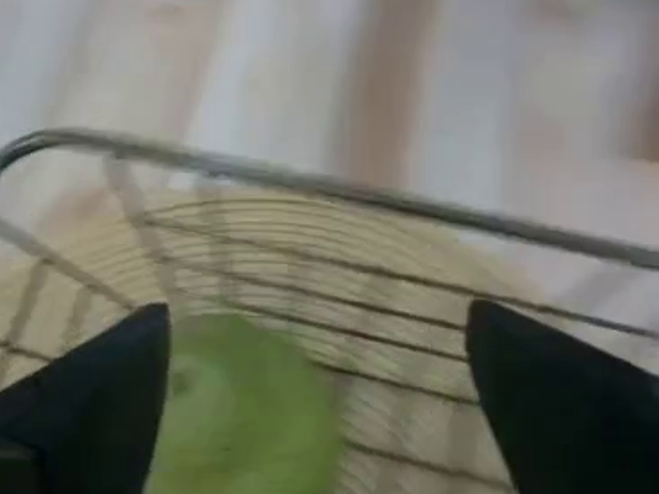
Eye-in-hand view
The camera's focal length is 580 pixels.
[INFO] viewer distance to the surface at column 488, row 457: 0.249 m
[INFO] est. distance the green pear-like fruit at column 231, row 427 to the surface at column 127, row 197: 0.151 m
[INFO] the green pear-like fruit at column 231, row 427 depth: 0.169 m
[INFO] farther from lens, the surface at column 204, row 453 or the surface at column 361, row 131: the surface at column 361, row 131
